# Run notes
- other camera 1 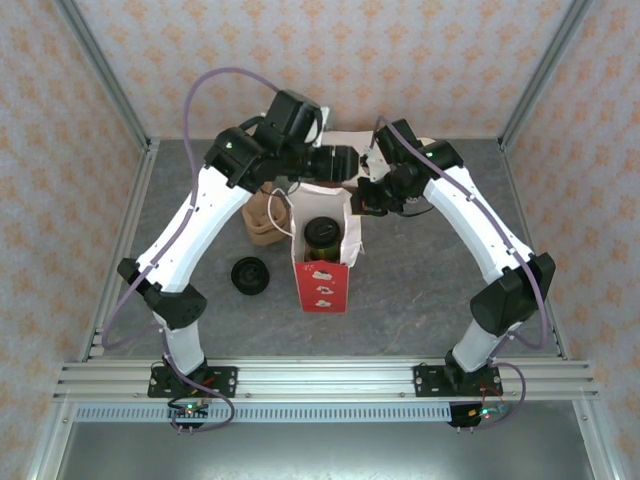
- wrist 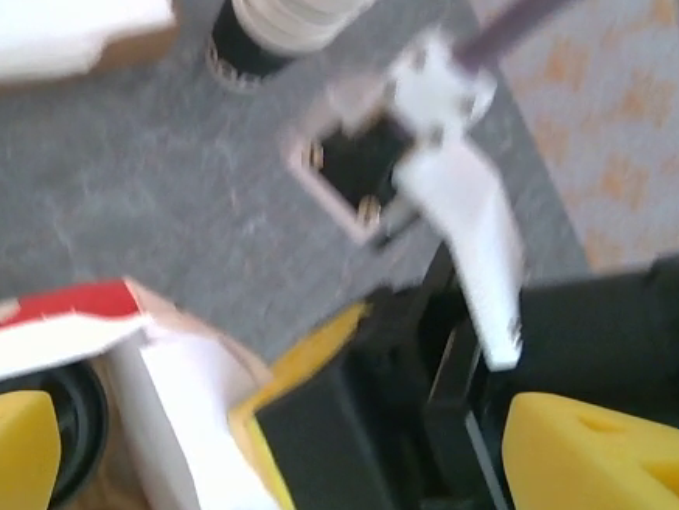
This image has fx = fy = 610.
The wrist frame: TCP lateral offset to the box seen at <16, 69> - 7 inches to the left.
